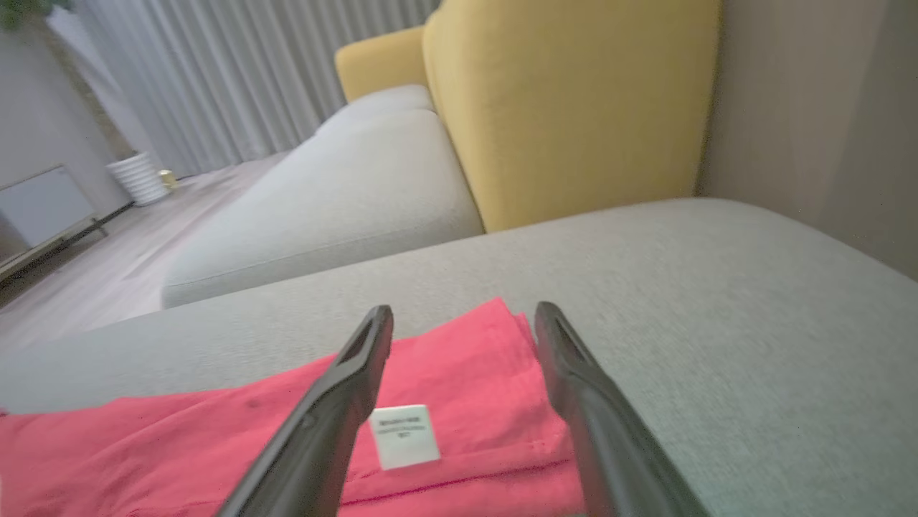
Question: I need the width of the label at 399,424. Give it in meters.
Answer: 0.026 m

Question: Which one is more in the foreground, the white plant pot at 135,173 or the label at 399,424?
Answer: the label

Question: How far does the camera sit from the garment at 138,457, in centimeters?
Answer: 18.7 cm

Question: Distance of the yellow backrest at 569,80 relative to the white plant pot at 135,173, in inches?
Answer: 142.2 in

